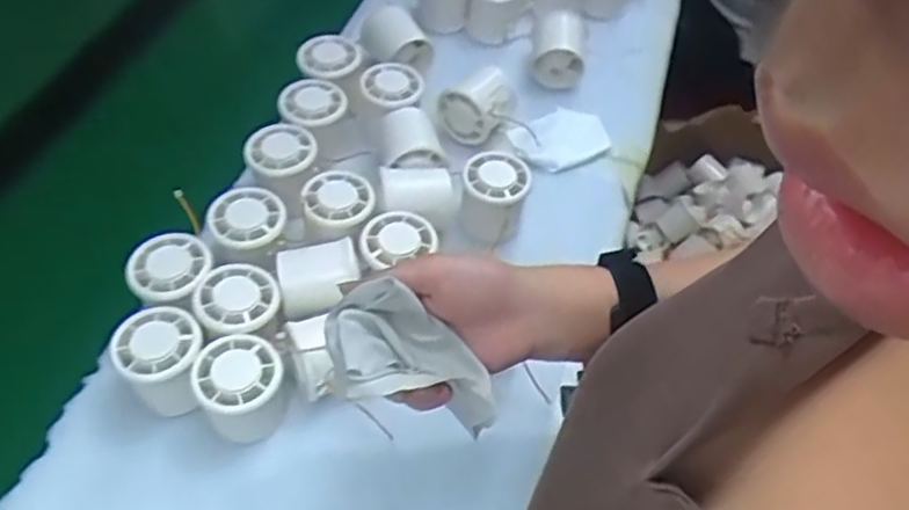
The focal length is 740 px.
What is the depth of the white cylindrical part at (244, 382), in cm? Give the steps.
Endpoints: (240, 333), (240, 443)
Physical size ≈ 7.3 cm
Size in pixels = 443 - 333 = 110 px
Depth = focal length * physical size / size in pixels = 740 * 7.3 / 110 = 49.1 cm
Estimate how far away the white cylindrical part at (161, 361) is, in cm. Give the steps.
Endpoints: (161, 306), (161, 415)
Physical size ≈ 7.4 cm
Size in pixels = 415 - 306 = 109 px
Depth = focal length * physical size / size in pixels = 740 * 7.4 / 109 = 50.2 cm
